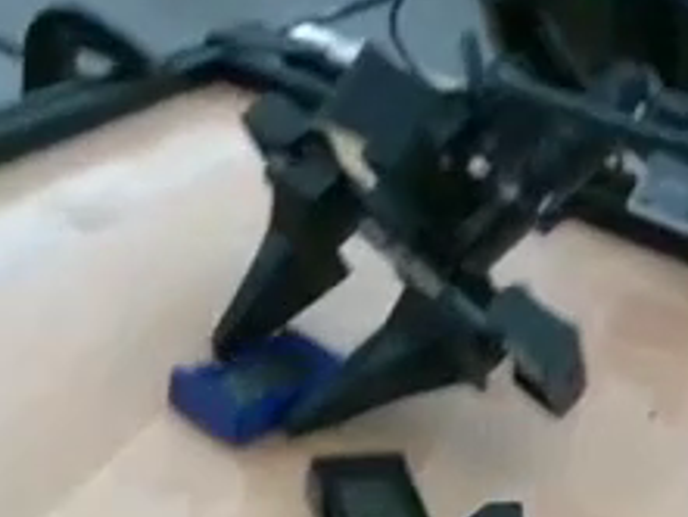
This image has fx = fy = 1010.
1. How far is point (210, 418) from where the picture was taken? Round it.
Roughly 15 inches.
2. What distance separates point (210, 113) from the camera? Round it.
26 inches.
3. Of point (4, 418) and point (76, 222), which lies nearer to the camera?
Point (4, 418) is closer to the camera.
4. How far away from the viewer does point (406, 116) sit? Round it.
The camera is 15 inches from point (406, 116).
5. What's the length of the vector from point (210, 418) to point (446, 185)? Round it.
They're about 5 inches apart.
6. Tell me the distance from the camera to point (599, 138). Round it.
Roughly 15 inches.
7. distance from camera to point (446, 185)? Round it.
Its depth is about 15 inches.
